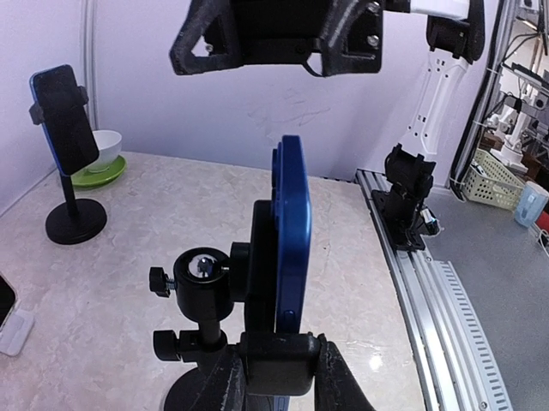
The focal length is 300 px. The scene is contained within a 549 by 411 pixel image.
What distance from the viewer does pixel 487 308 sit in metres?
0.394

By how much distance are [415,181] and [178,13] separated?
621mm

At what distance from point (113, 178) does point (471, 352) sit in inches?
27.44

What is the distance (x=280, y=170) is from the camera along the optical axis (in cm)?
9.7

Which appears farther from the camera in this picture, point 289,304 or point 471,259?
point 471,259

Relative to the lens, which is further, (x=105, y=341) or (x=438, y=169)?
(x=438, y=169)

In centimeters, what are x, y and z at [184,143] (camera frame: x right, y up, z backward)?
(-23.7, 16.4, -75.4)

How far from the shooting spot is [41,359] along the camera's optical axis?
0.776 ft

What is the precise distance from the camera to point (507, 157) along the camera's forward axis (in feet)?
3.495

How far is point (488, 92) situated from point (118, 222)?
869 millimetres

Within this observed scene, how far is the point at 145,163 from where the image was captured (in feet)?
2.113

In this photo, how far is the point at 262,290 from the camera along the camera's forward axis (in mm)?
101

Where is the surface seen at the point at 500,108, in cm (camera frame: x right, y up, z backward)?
(58.4, 25.4, -60.6)

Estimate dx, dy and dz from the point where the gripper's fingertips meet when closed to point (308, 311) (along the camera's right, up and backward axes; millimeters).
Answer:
(41, -84, -277)

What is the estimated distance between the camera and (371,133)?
717 mm

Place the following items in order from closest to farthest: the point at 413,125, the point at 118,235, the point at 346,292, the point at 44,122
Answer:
1. the point at 44,122
2. the point at 346,292
3. the point at 118,235
4. the point at 413,125

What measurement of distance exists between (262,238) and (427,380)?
0.323 metres

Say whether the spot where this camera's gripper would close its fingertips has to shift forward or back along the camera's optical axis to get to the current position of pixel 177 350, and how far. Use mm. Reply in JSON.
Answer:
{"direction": "forward", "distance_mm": 60}

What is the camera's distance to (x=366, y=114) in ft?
2.270

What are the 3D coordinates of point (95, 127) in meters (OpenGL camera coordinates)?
(-0.499, 0.220, -0.721)

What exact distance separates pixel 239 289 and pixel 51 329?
31.6cm

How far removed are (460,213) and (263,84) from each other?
569 mm

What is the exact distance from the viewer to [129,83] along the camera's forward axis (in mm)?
666

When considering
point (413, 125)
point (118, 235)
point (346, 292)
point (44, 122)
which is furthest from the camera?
point (413, 125)

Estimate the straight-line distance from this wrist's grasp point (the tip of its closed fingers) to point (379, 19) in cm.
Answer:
18.0

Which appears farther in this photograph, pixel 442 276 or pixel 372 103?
pixel 372 103

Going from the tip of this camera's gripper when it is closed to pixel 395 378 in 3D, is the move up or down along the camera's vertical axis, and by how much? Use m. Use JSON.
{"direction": "down", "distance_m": 0.151}
